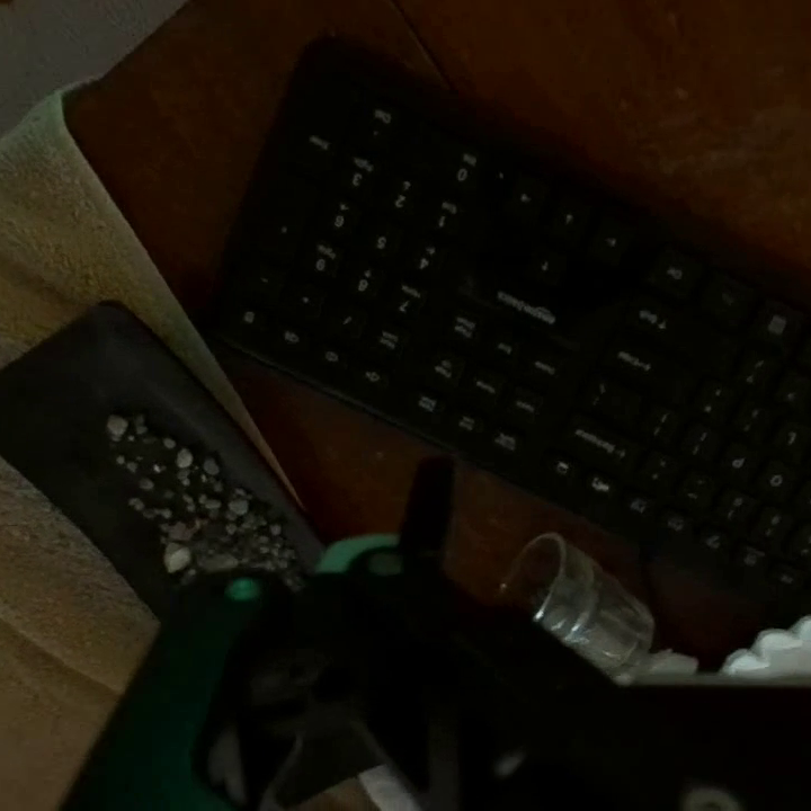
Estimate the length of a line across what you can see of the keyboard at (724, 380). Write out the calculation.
True size ~ 12.3 cm
Opposite edges: (641, 542), (771, 292)
Size in the image = sqrt((771 - 641)**2 + (542 - 292)**2) = 282 px
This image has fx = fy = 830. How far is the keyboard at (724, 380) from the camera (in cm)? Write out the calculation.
Depth = focal length * true size / size in the image = 830 * 12.3 / 282 = 36.2 cm
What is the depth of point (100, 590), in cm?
42.7
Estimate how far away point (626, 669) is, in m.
0.390
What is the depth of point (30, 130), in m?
0.353
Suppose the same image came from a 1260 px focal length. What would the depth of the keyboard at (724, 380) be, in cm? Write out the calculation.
Depth = focal length * true size / size in the image = 1260 * 12.3 / 282 = 55.0 cm
